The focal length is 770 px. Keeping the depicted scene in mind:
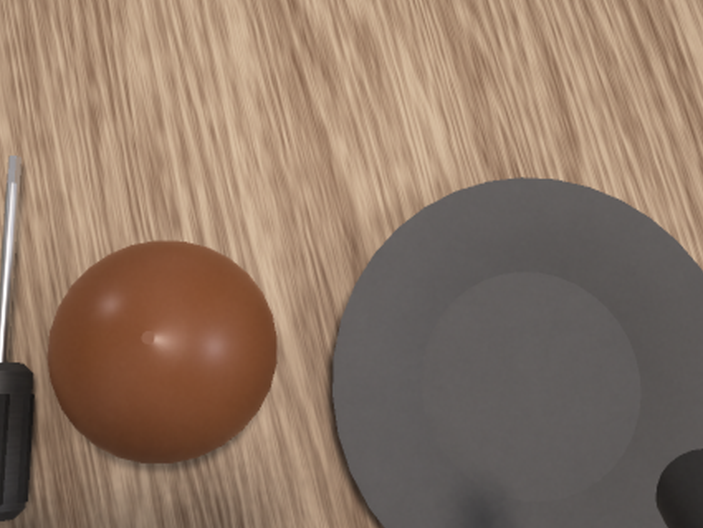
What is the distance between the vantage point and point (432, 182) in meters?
0.29

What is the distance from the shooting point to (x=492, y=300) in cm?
27.8

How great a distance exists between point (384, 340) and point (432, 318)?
0.070 feet

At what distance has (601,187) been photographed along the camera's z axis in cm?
29.5

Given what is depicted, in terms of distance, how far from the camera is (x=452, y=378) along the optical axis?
0.888 feet

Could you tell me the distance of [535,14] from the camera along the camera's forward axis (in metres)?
0.31

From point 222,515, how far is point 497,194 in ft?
0.47

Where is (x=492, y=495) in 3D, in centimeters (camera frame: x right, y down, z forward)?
(4.8, 7.9, 26.3)

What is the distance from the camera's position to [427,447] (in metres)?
0.26

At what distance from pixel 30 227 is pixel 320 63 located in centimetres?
12.1

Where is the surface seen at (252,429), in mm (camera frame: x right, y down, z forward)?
(-34, 57, 265)

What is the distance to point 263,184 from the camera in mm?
284

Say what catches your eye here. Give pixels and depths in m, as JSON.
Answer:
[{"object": "ball", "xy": [162, 351], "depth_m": 0.203}, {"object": "plate", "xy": [533, 389], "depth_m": 0.272}]

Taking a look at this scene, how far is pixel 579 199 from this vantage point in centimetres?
27.5
